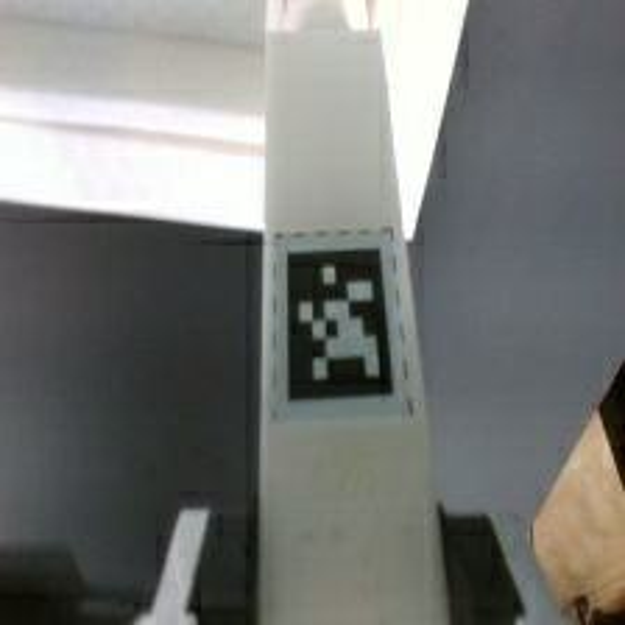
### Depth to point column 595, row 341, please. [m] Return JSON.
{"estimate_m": 0.267}

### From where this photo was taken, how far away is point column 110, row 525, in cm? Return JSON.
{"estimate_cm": 32.6}

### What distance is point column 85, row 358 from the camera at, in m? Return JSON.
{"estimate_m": 0.248}

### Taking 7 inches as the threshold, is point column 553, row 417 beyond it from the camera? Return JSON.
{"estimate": true}

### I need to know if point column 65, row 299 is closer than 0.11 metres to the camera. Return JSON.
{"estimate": false}

